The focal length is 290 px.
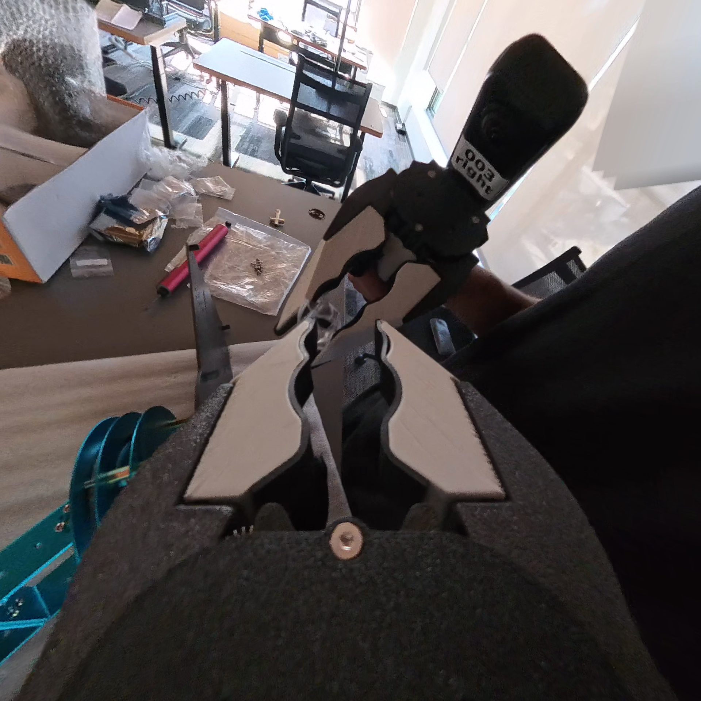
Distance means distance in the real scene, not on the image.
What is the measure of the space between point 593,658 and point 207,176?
2.347 ft

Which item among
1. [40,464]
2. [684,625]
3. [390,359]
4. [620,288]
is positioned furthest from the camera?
[40,464]

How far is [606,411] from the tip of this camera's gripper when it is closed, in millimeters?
189

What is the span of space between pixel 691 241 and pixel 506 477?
24.6 cm

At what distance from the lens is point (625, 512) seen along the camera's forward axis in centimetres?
17.5

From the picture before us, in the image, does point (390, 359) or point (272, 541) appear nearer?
point (272, 541)

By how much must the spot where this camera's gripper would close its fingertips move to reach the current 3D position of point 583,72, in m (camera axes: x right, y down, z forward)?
(1.438, -1.701, 1.662)

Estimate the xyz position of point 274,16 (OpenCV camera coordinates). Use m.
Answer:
(-0.775, -3.385, 2.979)

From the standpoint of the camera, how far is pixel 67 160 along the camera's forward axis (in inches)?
15.00

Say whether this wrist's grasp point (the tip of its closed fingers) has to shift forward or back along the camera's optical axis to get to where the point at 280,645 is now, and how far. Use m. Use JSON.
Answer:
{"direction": "back", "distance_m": 0.112}

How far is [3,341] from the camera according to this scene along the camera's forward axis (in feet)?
0.975

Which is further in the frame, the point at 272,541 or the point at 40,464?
the point at 40,464

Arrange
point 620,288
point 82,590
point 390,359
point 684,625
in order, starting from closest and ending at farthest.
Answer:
point 82,590 < point 390,359 < point 684,625 < point 620,288

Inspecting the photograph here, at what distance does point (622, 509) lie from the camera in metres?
0.177

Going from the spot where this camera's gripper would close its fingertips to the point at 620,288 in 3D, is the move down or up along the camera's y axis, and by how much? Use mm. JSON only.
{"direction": "up", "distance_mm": 32}

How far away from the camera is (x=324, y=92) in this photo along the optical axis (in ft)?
5.737

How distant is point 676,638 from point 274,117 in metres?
2.596

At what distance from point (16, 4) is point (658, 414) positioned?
828 mm

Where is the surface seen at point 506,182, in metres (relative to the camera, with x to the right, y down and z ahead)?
(0.091, -0.097, 0.170)

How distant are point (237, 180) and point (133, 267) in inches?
11.95

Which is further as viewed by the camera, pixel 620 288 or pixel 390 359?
pixel 620 288

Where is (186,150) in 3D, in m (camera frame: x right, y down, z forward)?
(-1.361, -1.664, 2.444)

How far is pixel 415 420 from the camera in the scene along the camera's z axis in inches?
3.16

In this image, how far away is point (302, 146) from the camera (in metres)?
2.008

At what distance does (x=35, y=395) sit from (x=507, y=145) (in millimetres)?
425

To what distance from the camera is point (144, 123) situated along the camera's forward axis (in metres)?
0.477

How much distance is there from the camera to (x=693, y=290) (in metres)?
0.180
